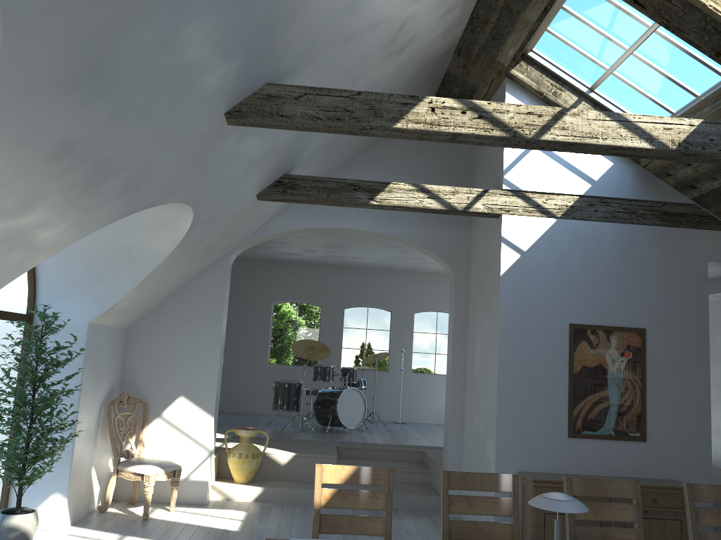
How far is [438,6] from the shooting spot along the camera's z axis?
4.92m

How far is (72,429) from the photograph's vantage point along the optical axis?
5.55m

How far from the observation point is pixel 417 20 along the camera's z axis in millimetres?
4858

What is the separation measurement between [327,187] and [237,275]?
6.63 meters

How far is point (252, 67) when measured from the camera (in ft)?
12.0

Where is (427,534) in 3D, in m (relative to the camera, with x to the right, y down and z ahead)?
(0.65, 2.55, 6.02)

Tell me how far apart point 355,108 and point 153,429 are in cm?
446

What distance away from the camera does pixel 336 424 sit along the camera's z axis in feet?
31.7

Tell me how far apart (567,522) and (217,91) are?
10.6 ft

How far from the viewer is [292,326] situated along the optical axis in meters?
12.2

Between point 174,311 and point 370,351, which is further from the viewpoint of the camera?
point 370,351

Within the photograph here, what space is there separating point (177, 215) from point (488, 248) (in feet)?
10.1

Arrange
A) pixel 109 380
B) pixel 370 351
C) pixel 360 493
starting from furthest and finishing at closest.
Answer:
pixel 370 351 > pixel 109 380 > pixel 360 493

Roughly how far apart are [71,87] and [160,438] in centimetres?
488

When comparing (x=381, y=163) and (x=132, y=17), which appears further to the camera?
(x=381, y=163)

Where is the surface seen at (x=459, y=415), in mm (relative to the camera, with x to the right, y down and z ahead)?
(1101, 1618, 6949)

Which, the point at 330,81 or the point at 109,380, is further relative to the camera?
the point at 109,380

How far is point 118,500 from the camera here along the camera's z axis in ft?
21.6

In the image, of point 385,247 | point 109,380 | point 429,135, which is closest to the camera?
point 429,135

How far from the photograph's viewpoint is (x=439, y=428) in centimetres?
1114

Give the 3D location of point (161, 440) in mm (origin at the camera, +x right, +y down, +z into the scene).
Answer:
(-2137, 1835, 6710)

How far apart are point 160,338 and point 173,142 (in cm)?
360

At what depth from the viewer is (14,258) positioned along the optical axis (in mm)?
3645
